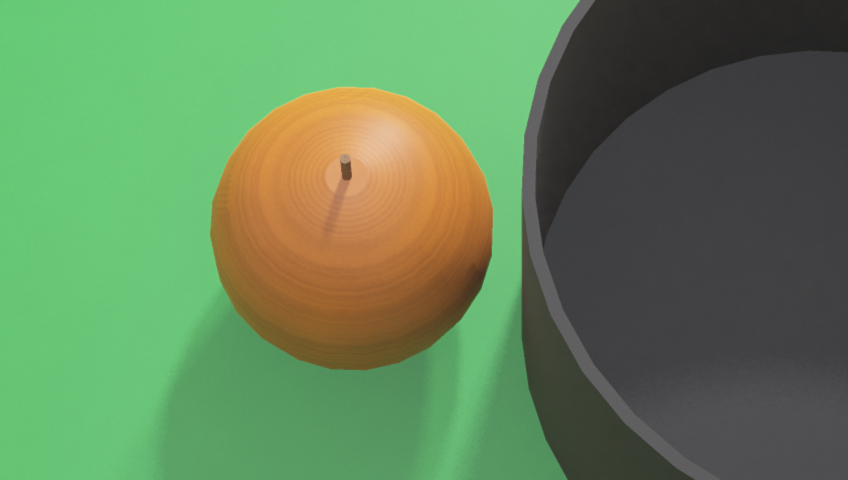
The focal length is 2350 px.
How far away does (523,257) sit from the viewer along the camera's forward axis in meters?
0.56

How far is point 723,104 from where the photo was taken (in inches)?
25.13

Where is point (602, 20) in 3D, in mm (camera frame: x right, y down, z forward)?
(43, -53, 565)

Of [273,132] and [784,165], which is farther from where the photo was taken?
[784,165]

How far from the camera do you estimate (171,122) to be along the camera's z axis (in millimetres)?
643

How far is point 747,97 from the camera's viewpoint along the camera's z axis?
2.096 ft

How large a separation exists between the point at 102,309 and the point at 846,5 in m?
0.21

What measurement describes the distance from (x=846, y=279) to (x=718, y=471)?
0.209ft

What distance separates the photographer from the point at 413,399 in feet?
2.01

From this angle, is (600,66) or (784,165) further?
(784,165)

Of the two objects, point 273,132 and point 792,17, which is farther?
point 792,17

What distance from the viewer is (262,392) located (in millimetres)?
613

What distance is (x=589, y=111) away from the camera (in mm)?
604

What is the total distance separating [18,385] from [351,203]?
0.372 ft

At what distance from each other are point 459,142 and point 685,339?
82mm

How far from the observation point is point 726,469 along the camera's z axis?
59.9 centimetres

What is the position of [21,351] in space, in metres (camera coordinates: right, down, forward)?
(-0.106, 0.029, 0.618)

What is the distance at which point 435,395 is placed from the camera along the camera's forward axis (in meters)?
0.61

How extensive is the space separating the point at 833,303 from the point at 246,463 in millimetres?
159

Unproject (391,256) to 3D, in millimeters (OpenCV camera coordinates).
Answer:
(-8, 4, 562)

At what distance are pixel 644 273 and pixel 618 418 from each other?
0.11 metres
